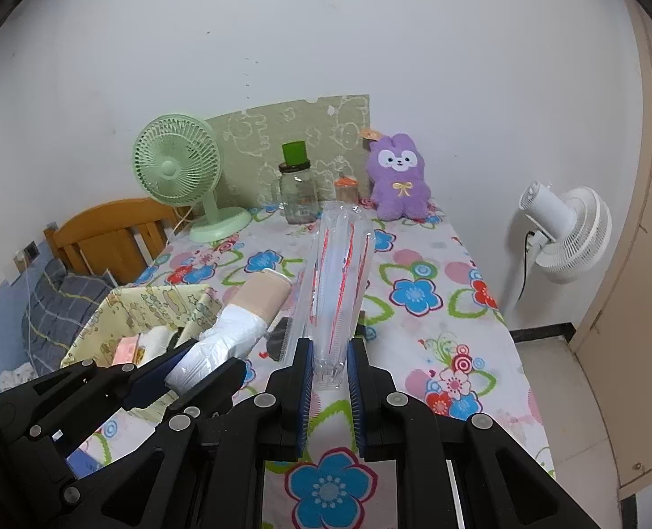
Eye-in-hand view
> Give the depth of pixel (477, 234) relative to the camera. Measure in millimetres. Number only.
760
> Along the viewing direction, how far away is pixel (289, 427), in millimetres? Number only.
69
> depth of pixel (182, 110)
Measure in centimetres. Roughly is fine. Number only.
61
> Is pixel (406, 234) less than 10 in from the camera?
no
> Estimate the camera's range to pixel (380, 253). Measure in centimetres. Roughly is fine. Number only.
50
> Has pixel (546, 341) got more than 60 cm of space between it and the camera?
yes
